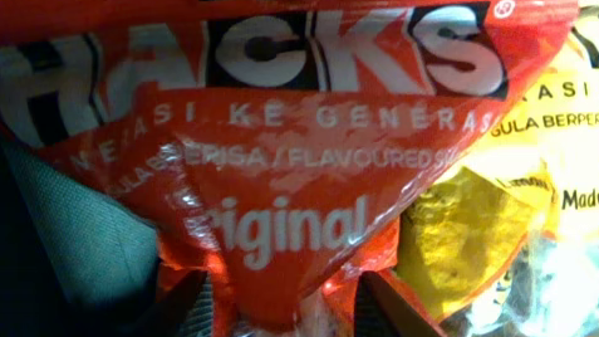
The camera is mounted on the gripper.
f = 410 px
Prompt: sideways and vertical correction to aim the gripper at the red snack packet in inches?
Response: 0.1 left, 2.1 up

